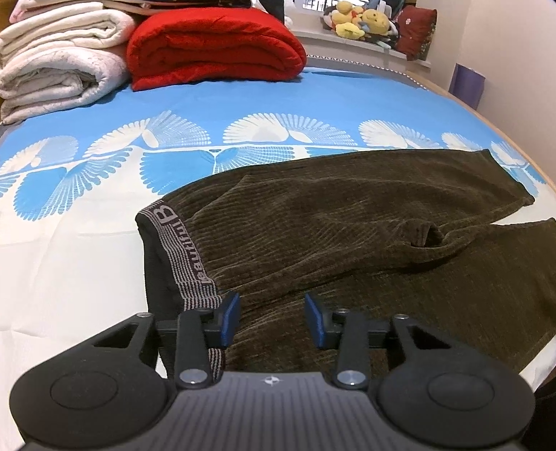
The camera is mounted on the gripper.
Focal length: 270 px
Which is closer to the camera if you compare the red blanket at pixel (216, 47) and the spot at (396, 285)?
The spot at (396, 285)
Tell me which of the bed at pixel (83, 281) and the spot at (88, 143) sits nearer to the lens.
The bed at pixel (83, 281)
What's the depth of the spot at (162, 244) in this frame?
27.7 centimetres
From the camera's point of view, is the spot at (489, 295) more than 70 centimetres away? (yes/no)
No
Can you tell me whether the waistband at pixel (173, 245) or the spot at (305, 100) is closer to the camera?
The waistband at pixel (173, 245)
Estimate how far the bed at pixel (83, 281) lies from the red blanket at pixel (216, 47) in the physical scene.
74.0 centimetres
Give me the range from the camera to the spot at (377, 129).
64.0 centimetres
